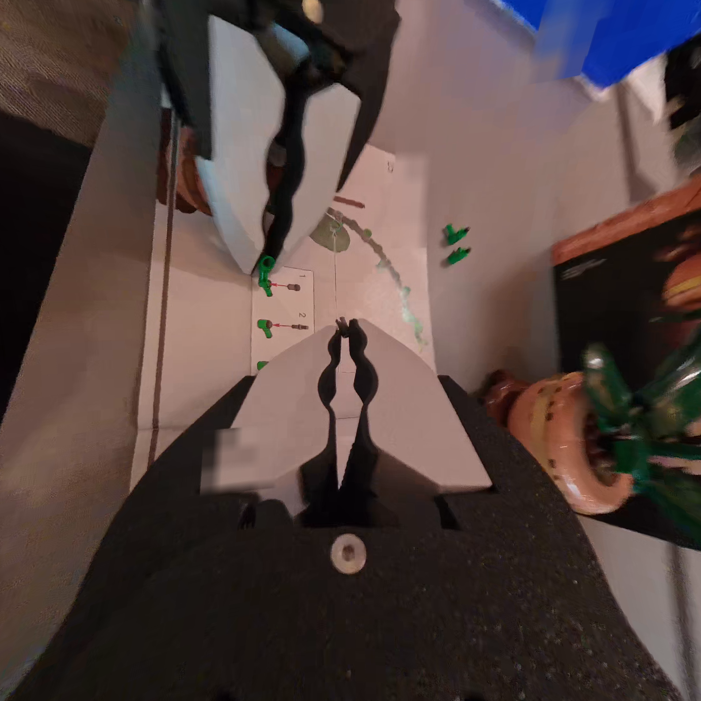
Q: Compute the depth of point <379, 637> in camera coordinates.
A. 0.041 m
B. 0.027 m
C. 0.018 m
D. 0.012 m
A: A
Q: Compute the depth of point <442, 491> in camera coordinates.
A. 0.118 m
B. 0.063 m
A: B
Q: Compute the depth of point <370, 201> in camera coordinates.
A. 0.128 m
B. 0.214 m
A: B
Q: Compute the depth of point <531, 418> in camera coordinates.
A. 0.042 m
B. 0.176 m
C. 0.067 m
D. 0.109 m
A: B
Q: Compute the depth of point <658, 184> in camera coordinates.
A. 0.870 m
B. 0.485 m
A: B
